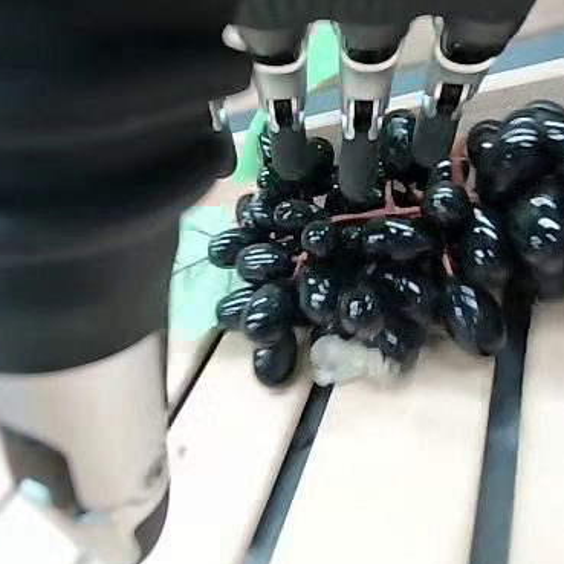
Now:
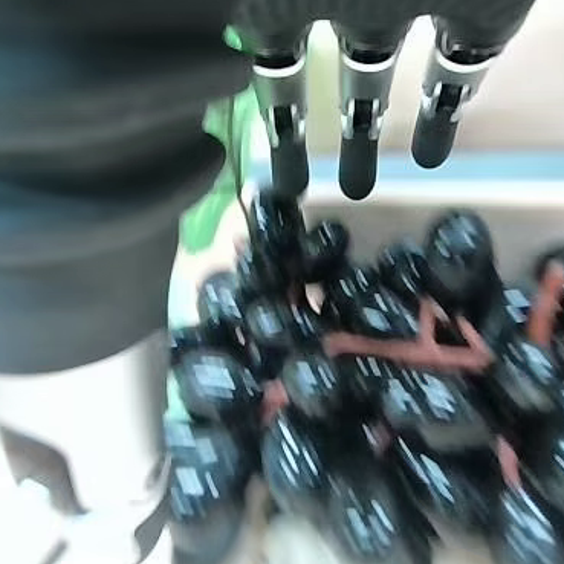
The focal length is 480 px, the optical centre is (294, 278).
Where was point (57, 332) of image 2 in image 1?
on the gripper
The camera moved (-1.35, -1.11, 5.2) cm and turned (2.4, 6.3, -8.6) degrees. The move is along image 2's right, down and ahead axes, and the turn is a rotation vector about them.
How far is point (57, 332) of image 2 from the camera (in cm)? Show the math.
In image 1: it moves with the camera, so can't triangulate
Depth by eye ≈ 6.6 cm
